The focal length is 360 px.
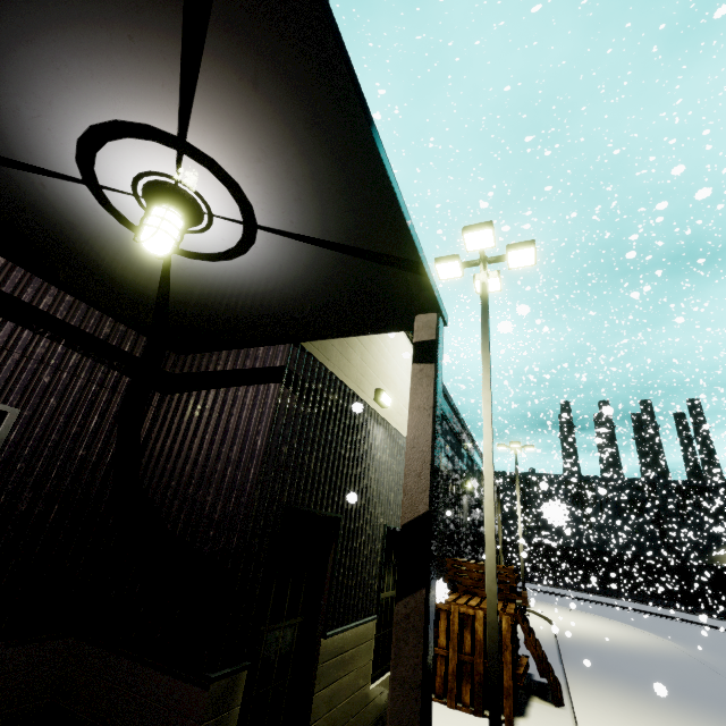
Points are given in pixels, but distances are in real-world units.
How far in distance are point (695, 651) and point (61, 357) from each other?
28.0 meters

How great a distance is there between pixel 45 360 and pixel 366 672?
21.4 feet

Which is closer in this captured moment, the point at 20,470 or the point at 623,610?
the point at 20,470

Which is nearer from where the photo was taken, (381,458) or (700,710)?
(381,458)

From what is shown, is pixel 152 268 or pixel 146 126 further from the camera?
pixel 152 268

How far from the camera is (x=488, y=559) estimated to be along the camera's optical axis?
6.48m

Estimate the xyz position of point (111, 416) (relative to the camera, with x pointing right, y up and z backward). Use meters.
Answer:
(-3.11, -0.67, -4.50)

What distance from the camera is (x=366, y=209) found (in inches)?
101

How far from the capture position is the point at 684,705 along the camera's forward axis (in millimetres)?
9258

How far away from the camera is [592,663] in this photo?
12016 mm

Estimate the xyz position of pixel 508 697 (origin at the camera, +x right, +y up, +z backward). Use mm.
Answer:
(3074, -7046, -7656)

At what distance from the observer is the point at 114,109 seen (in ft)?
6.97

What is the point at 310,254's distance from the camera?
3055 mm

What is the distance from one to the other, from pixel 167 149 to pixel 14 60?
77 cm

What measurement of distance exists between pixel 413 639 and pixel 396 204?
300 cm

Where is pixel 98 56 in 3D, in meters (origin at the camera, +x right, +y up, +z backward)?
(-1.37, 1.59, -1.88)

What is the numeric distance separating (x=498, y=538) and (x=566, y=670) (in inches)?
702

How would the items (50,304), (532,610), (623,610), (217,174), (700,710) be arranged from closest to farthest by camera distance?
1. (217,174)
2. (50,304)
3. (700,710)
4. (532,610)
5. (623,610)

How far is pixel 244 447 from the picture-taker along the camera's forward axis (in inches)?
165

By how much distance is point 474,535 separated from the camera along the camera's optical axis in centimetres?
1719

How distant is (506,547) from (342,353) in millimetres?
65598

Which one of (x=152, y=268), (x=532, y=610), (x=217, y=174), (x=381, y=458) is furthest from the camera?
(x=532, y=610)

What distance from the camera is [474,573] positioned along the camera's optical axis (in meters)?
11.0
